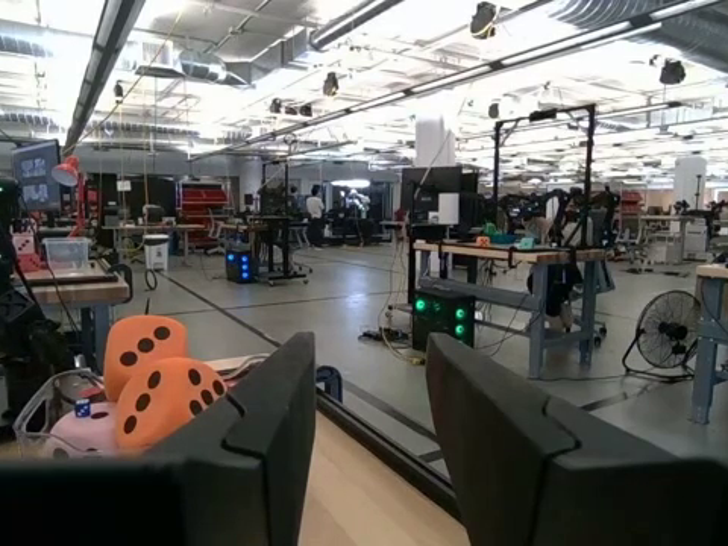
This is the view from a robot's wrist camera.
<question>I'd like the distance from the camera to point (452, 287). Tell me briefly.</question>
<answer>Relative to the camera, point (452, 287) sits at a depth of 3.70 m.</answer>
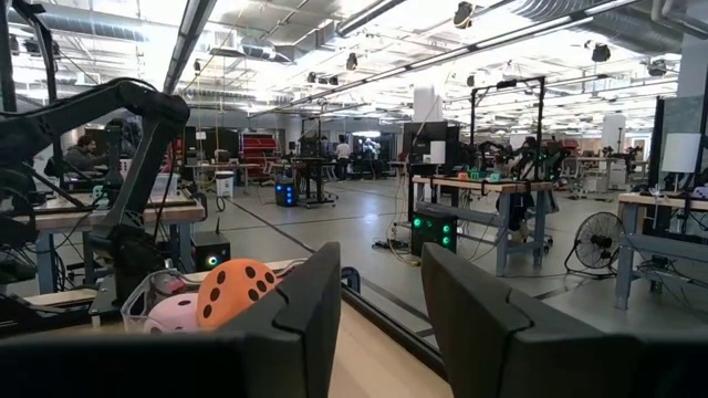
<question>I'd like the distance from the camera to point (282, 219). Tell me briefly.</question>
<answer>Relative to the camera, point (282, 219) sits at a depth of 5.12 m.</answer>
